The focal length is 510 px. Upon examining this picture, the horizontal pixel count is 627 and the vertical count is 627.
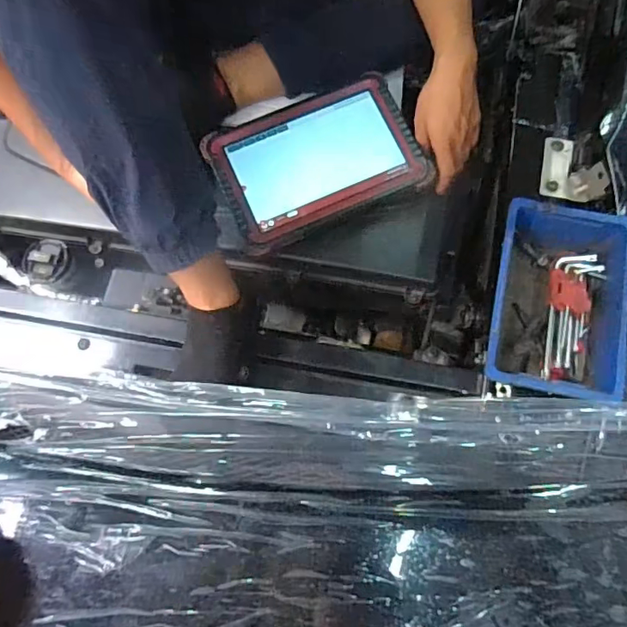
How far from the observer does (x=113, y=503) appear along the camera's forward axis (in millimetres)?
480

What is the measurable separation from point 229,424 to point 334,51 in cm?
60.6

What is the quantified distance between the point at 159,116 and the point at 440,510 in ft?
1.487

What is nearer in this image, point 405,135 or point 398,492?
point 398,492

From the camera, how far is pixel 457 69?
2.007 ft

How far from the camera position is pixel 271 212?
67.2cm

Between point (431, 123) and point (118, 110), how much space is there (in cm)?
38.5

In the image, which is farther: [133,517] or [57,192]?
[57,192]

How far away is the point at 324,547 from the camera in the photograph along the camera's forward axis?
458mm

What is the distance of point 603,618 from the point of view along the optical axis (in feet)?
1.394

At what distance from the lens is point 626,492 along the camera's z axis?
463 millimetres

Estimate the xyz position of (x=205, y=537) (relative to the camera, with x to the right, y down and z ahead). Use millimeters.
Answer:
(-95, 200, 464)

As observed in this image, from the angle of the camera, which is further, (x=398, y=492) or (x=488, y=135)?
(x=488, y=135)

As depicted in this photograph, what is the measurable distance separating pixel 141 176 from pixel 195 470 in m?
0.288

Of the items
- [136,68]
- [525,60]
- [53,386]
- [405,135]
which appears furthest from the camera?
[525,60]

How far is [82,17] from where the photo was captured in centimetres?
40.4

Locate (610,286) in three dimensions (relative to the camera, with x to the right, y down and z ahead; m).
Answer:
(0.367, -0.033, 0.608)

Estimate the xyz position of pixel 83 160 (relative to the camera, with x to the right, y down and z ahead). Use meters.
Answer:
(-0.205, -0.138, 0.469)

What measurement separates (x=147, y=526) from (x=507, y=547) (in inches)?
12.75

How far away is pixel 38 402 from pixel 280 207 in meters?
0.362

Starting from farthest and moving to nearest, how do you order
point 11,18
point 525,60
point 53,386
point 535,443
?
point 525,60
point 53,386
point 535,443
point 11,18

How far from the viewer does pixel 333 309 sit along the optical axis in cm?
100.2

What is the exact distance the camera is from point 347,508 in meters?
0.472
